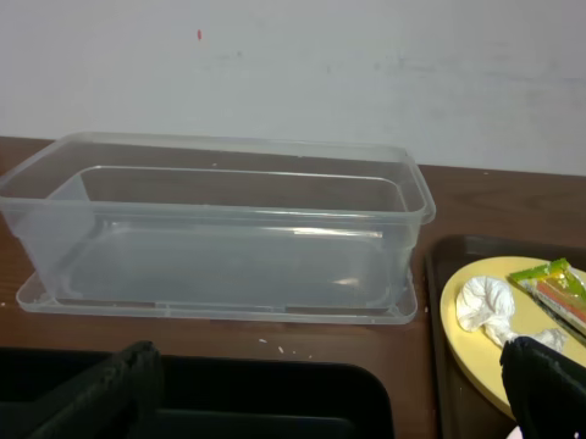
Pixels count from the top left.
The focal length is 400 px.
Q1. Where in the image do you see a scrap, and how far from the camera (in centimeters)?
A1. [486, 306], 30.1 centimetres

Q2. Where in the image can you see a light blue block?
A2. No light blue block in view

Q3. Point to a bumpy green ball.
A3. No bumpy green ball in view

